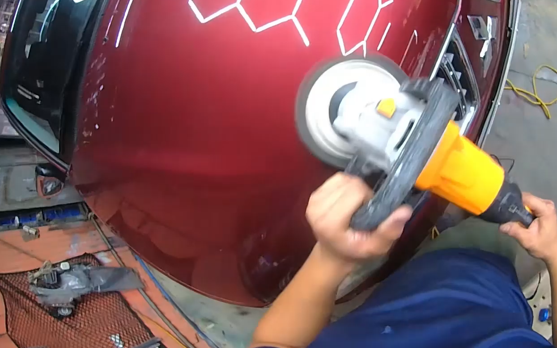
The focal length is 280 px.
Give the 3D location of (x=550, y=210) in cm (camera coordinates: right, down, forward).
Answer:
(39.2, 6.5, 25.6)

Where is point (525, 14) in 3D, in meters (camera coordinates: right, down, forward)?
(1.233, -0.847, 0.810)

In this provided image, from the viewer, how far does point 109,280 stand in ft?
4.673

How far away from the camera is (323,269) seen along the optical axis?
0.326 metres

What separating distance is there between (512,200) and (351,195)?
23.6 centimetres

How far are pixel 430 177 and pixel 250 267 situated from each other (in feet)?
2.229

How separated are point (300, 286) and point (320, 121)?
0.731 ft

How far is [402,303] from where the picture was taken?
0.294 meters

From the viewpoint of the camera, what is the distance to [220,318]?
1455mm

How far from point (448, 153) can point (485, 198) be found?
94mm

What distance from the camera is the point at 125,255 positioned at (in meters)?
1.838

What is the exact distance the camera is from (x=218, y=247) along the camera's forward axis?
2.780 feet

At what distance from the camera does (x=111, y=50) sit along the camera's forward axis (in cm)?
139.2

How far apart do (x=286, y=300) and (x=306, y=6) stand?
80.3 cm

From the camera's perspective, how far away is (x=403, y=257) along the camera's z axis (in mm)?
547

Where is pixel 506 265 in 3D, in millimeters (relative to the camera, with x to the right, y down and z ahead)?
(429, 195, 380)

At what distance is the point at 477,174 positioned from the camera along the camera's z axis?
0.263 metres

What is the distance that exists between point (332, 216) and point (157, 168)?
1025 millimetres
